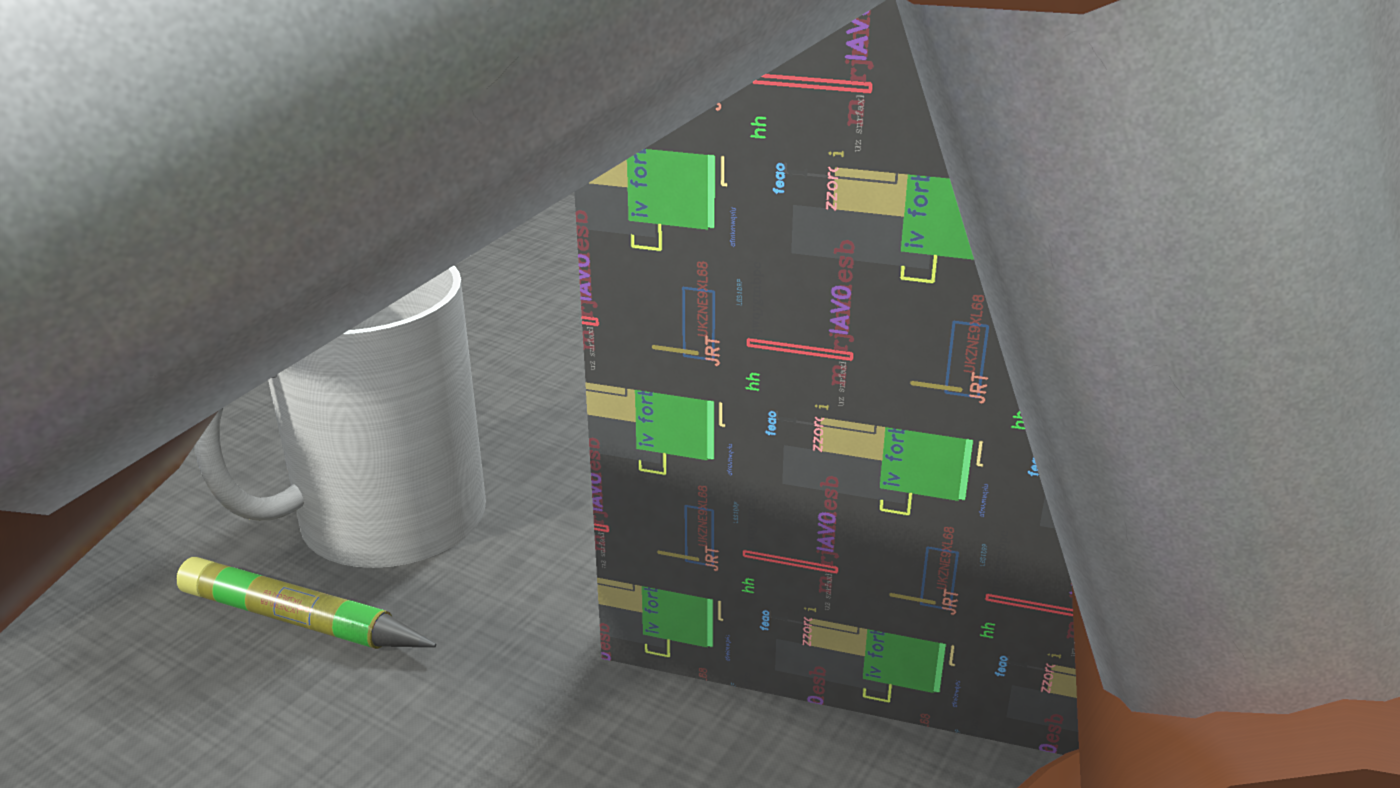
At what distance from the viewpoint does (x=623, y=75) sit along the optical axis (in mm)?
147

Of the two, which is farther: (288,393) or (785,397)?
(288,393)

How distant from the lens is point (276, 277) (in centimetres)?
13.3

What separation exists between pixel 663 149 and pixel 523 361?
0.341 metres

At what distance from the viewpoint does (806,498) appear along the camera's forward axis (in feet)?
1.343

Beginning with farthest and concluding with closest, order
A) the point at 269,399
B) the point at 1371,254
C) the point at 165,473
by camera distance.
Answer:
the point at 269,399
the point at 1371,254
the point at 165,473

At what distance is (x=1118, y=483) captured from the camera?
239 mm

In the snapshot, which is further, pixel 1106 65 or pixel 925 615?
pixel 925 615

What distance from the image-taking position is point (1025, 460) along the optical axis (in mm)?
378

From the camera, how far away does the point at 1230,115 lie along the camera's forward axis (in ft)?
0.638

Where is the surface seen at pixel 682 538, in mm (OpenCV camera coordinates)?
(-6, 52, 434)

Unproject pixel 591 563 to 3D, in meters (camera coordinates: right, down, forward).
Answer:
(-0.048, 0.074, 0.528)

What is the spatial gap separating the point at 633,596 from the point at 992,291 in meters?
0.244

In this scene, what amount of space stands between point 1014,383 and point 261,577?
0.352m

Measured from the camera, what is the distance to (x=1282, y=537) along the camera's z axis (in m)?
0.229

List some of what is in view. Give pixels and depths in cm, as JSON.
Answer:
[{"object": "mug", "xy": [375, 437], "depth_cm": 49.4}]

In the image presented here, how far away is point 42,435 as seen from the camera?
0.126 meters

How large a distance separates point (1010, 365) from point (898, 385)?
0.120 metres
